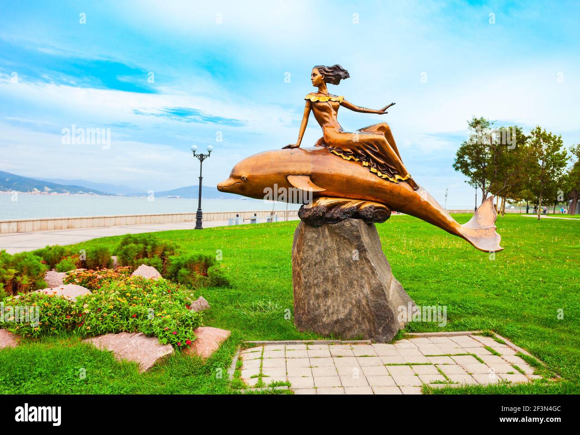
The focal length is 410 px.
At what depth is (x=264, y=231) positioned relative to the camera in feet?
71.7

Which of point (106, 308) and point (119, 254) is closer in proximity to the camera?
point (106, 308)

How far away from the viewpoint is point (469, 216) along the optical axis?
32604 millimetres

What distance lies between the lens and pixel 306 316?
22.5 ft

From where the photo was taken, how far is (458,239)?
59.6 ft

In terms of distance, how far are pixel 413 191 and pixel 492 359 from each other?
111 inches

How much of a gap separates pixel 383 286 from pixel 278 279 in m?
5.09

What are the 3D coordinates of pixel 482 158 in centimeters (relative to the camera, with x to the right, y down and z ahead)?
(1419, -437, 3020)

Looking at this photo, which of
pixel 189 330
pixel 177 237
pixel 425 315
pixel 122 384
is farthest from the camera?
pixel 177 237

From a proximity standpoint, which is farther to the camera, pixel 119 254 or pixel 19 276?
pixel 119 254

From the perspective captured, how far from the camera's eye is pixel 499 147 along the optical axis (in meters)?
29.5

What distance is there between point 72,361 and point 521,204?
79.7 m

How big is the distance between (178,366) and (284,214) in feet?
102

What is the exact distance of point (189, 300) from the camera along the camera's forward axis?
23.9ft

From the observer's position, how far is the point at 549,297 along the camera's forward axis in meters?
9.27

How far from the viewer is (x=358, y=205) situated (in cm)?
678

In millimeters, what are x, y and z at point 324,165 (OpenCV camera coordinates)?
(557, -851, 6694)

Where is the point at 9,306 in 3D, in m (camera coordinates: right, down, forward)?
(-4.32, 1.38, 6.29)

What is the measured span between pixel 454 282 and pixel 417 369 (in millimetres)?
6058

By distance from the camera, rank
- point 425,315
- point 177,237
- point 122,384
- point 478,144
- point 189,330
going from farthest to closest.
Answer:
point 478,144 → point 177,237 → point 425,315 → point 189,330 → point 122,384

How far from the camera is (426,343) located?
6.41 m

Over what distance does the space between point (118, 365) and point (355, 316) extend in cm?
355

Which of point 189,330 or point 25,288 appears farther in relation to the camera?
point 25,288
